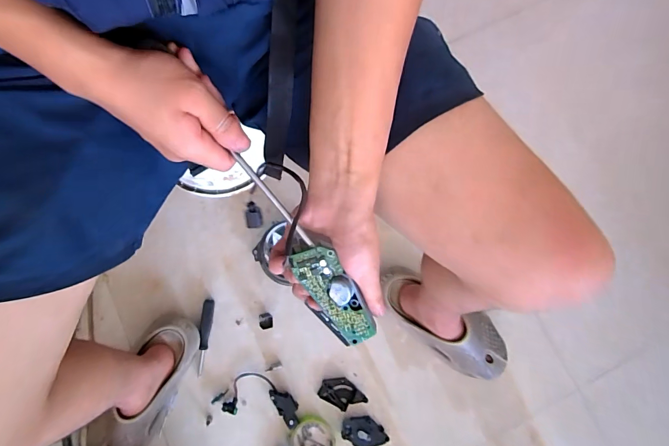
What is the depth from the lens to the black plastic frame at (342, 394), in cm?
75.0
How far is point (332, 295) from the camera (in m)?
0.328
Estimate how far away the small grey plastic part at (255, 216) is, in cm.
45.7
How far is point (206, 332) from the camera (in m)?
0.744
